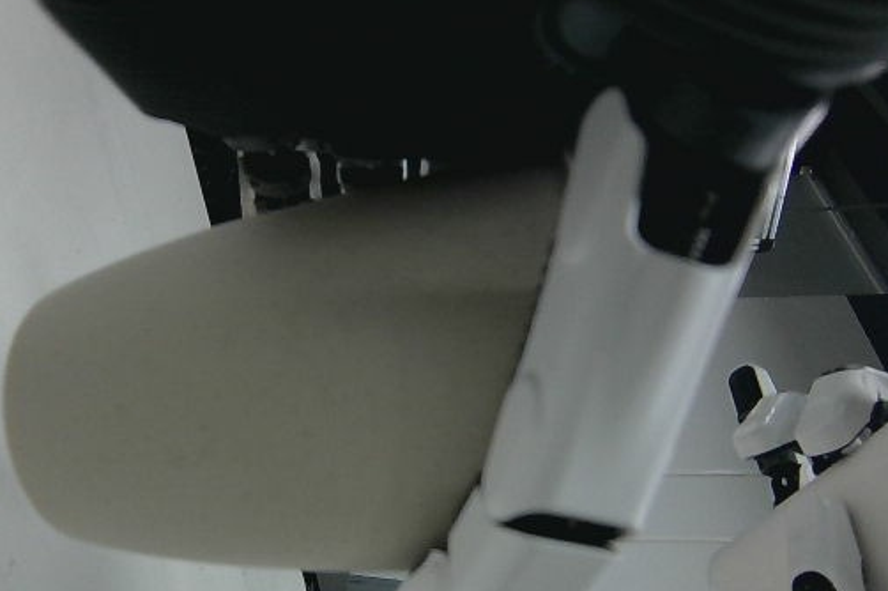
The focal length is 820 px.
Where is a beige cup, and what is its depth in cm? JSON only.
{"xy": [296, 388], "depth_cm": 11.3}
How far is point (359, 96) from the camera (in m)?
0.093
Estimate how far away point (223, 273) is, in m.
0.122
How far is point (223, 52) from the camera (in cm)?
8.8
